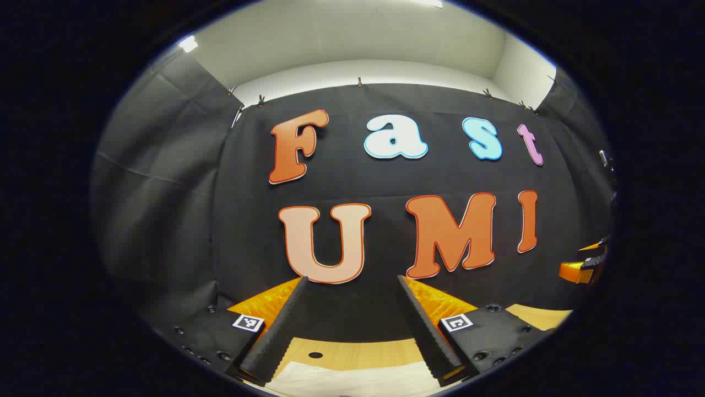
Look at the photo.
* **closer one (the spot at (260, 206), the spot at (328, 85)):** The spot at (260, 206)
* **the spot at (260, 206) distance from the spot at (328, 85):** 71.8 cm
* **distance from camera to the spot at (260, 163):** 58.7 cm
* **the spot at (301, 207) depth estimate:** 56.6 cm
* **farther from lens, the spot at (266, 117) or the spot at (282, 77):** The spot at (282, 77)
* **the spot at (243, 157) distance from viewpoint:** 59.2 cm
* **the spot at (282, 77) → the spot at (266, 117) length:** 43.2 cm
